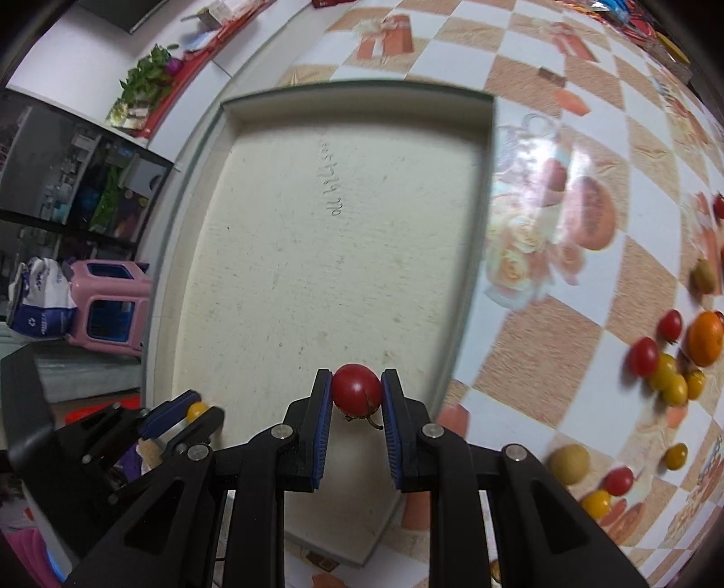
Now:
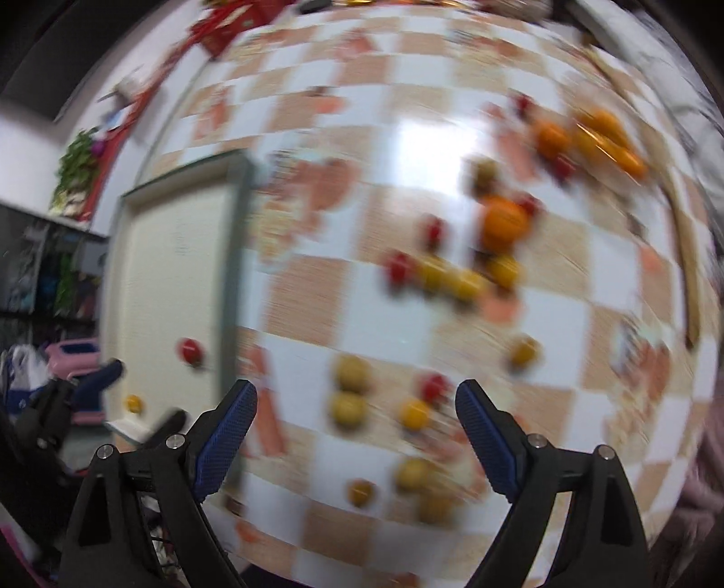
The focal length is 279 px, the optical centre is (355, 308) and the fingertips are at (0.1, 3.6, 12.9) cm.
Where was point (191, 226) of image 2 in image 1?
[355, 175]
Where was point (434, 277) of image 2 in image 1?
[661, 376]
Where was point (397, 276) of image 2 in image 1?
[640, 365]
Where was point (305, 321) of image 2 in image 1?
[538, 390]
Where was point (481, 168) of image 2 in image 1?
[699, 264]
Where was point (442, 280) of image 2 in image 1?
[664, 380]
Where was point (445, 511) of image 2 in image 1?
out of view
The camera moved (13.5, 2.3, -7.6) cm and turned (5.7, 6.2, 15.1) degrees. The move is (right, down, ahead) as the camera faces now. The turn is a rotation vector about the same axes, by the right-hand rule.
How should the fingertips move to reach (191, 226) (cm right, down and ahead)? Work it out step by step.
Same point in image 1: (355, 175)
Lens distortion: too large to triangulate
Depth by eye ≈ 24.1 cm
Right of the camera ≈ -16.8 cm
Down from the camera ≈ -8.4 cm
From the fingertips = (right, down, depth) − fingertips = (-16.8, -8.4, 24.1) − (0.1, 3.6, 12.9) = (-16.9, -12.0, 11.2) cm
Is that point where the fingertips would close? no
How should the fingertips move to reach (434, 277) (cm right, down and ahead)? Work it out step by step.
Same point in image 1: (661, 376)
Lens distortion: too large to triangulate
Depth by eye ≈ 17.5 cm
Right of the camera ≈ 5.1 cm
Down from the camera ≈ -2.0 cm
From the fingertips = (right, down, depth) − fingertips = (5.1, -2.0, 17.5) − (0.1, 3.6, 12.9) = (5.0, -5.6, 4.6) cm
Is that point where the fingertips would close? no
